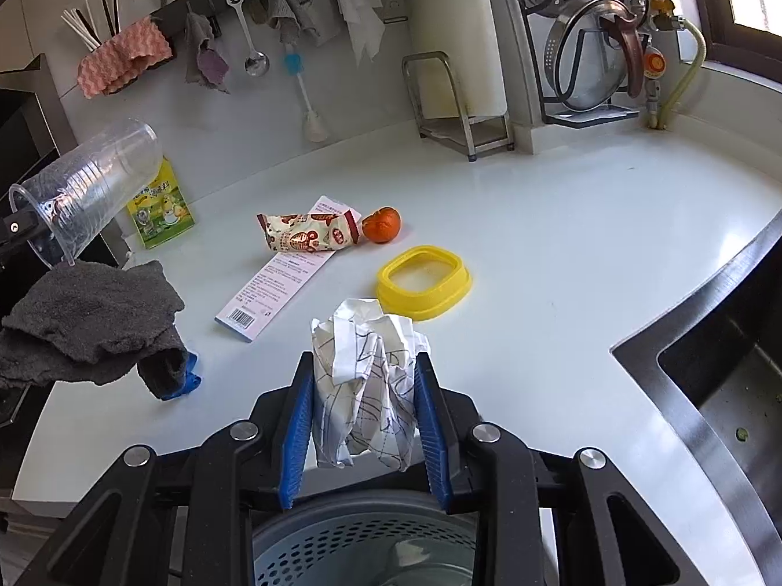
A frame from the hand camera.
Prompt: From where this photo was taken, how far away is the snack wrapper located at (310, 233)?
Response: That's 36.3 cm.

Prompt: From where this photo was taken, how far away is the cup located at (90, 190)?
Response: That's 14.5 cm.

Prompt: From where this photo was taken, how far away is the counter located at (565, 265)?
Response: That's 25.8 cm.

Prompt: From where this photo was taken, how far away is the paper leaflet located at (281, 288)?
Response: That's 33.6 cm.

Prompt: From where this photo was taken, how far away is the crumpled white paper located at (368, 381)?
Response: That's 10.2 cm.

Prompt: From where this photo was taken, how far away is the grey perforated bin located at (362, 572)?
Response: That's 29.7 cm.

